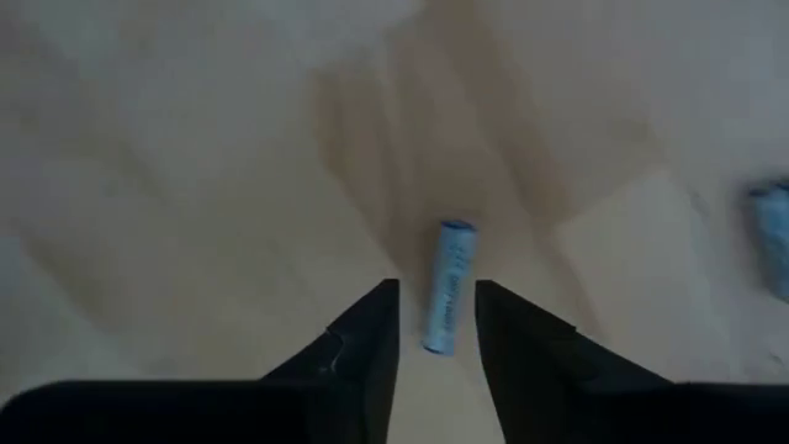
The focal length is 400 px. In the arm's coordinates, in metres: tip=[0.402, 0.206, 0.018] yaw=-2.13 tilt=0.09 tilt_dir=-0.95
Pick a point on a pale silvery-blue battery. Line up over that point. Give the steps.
Pale silvery-blue battery: pixel (448, 287)
Where the gripper would land: (427, 263)
Offset right in the picture ≈ 0.006 m
Offset up in the picture ≈ -0.007 m
Picture right, in the arm's axes = (cos(yaw), sin(yaw)) = (cos(-2.13), sin(-2.13)) = (-0.531, -0.848)
Picture up, in the arm's axes = (-sin(yaw), cos(yaw)) = (0.848, -0.531)
Move = offset right × picture right + offset up × picture up = 0.006 × (-0.531, -0.848) + (-0.007) × (0.848, -0.531) = (-0.009, -0.001) m
New position = tip + move = (0.402, 0.206) + (-0.009, -0.001) = (0.393, 0.205) m
Distance to move = √((-0.009)² + (-0.001)²) = 0.009 m
Lined up before the move (within 0.02 m)? 0.009 < 0.02, so yes
